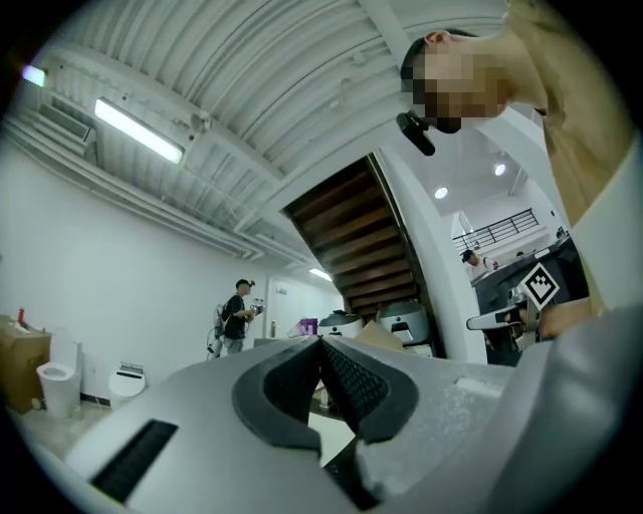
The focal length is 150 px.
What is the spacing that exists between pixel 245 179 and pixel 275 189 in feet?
1.68

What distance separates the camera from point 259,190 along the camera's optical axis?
6.316 feet

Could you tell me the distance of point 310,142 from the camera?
1.42m

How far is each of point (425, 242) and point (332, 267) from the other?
1.62m

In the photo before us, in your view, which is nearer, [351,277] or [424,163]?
[351,277]

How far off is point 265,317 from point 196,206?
2371 mm

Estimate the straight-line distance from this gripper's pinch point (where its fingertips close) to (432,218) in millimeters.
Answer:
1007

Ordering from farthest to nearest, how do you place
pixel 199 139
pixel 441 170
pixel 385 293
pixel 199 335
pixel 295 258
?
1. pixel 441 170
2. pixel 295 258
3. pixel 385 293
4. pixel 199 335
5. pixel 199 139

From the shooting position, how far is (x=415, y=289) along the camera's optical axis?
230.7 cm

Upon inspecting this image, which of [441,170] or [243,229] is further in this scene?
[441,170]

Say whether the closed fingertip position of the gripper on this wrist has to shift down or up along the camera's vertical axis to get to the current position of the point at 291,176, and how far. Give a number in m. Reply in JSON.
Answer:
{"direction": "up", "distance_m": 0.959}

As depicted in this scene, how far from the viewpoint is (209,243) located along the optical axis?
221.7 cm

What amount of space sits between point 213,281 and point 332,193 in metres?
2.32

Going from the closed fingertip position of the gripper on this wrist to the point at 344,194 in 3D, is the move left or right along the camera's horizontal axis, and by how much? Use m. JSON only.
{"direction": "right", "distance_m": 0.278}

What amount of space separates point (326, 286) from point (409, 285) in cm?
289.3

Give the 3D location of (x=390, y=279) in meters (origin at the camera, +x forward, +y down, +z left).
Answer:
(2.390, 0.359, -1.149)

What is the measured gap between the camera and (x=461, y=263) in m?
0.62

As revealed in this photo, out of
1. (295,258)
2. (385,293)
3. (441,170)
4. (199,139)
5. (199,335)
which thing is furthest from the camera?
(441,170)

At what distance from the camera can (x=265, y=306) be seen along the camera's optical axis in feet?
9.50

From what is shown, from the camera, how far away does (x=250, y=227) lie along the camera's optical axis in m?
2.49

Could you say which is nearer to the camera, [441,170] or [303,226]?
[303,226]

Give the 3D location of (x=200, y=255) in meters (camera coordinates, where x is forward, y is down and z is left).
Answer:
(2.135, -0.045, 2.010)

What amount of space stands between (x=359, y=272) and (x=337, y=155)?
178.9 centimetres

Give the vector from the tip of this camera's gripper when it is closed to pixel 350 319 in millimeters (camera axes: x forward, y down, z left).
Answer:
(1589, 675, -330)

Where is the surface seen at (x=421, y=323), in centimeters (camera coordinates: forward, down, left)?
(126.9, 64.8, -98.5)

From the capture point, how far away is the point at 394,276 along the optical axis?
7.746ft

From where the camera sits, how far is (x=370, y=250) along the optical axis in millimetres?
2195
